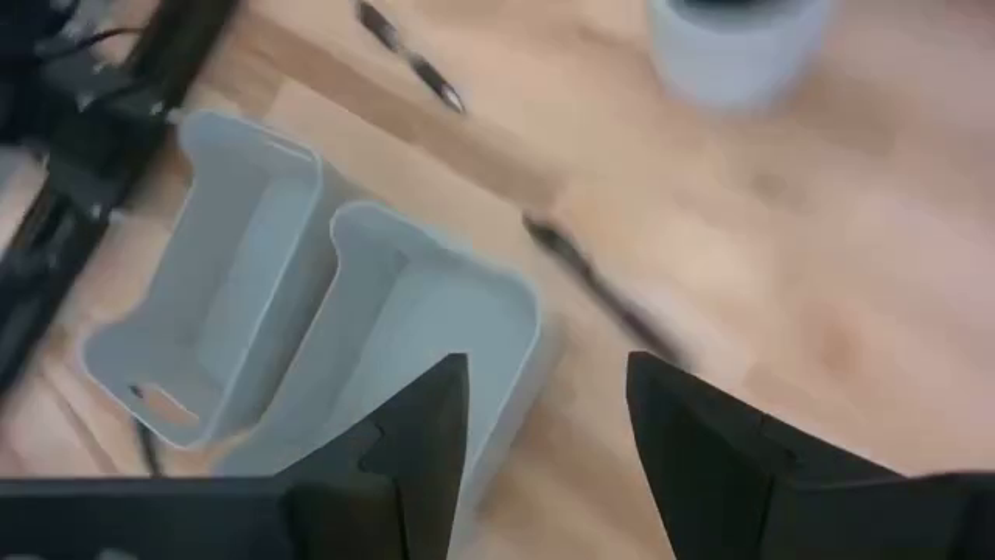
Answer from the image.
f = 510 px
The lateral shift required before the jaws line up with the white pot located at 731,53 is 11 cm right.
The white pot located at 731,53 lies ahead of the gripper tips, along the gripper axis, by 18 cm.
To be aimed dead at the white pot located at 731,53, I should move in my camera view up.
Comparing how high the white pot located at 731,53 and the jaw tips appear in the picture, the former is higher.
